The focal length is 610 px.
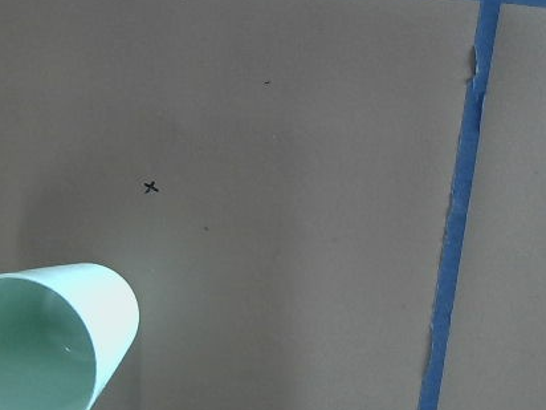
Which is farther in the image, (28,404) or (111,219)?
(111,219)

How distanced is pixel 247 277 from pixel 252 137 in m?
0.076

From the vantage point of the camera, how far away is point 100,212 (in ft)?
1.114

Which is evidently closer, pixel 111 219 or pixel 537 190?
pixel 537 190

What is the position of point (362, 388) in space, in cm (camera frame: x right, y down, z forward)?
(4.9, 9.9, 33.2)

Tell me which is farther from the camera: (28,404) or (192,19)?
(192,19)

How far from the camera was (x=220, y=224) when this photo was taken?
333 millimetres

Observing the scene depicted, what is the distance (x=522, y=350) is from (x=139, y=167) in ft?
0.744

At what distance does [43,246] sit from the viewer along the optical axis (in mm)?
345

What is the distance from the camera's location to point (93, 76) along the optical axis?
0.333m

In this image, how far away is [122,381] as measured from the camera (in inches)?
13.65

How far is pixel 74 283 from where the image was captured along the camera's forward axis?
0.920 feet

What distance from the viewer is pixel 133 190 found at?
0.336 metres

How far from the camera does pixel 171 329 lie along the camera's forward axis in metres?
0.341

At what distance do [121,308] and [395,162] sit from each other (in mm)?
159

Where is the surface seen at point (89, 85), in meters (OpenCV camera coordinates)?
(-0.099, -0.065, 0.334)

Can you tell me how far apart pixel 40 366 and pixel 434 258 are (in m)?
0.213

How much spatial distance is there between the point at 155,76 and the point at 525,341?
0.242 meters

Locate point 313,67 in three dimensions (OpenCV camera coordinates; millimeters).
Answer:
(21, -72, 320)

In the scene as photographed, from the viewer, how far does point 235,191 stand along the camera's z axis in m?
0.330

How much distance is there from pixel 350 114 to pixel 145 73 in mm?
112
